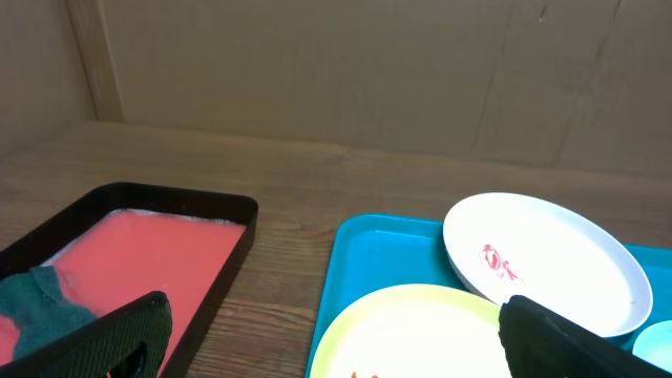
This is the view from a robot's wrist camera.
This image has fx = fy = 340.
State the distance between the gripper fingertips and the white plate @ (528,250). Use cm. -> 34.3
Sideways distance, fingertips to the tray @ (389,252) (cm)? Count left as positive. -> -5.5
Where is the yellow-green plate @ (416,330) vertically relative to where my hand is pointing, in the wrist camera image (cm)? Positive means up. -> -15.6
Left or right: where is the yellow-green plate @ (416,330) relative to the jaws? -> right
How far ahead along the tool axis is the tray @ (389,252) from the TCP (cm)? -> 22.9
how far do the fingers have to go forward to get to the yellow-green plate @ (416,330)
Use cm. -> 13.1
